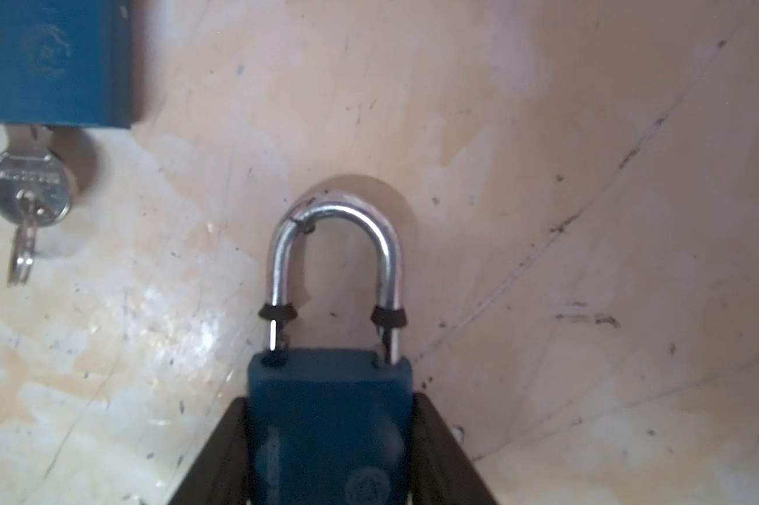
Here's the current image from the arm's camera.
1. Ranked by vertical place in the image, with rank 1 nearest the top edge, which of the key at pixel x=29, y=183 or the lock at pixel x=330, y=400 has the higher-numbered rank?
the lock
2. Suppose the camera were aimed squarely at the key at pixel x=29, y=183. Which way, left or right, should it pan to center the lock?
right
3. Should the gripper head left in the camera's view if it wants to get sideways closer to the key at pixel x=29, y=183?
yes
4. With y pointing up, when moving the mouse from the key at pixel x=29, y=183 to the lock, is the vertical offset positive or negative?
negative
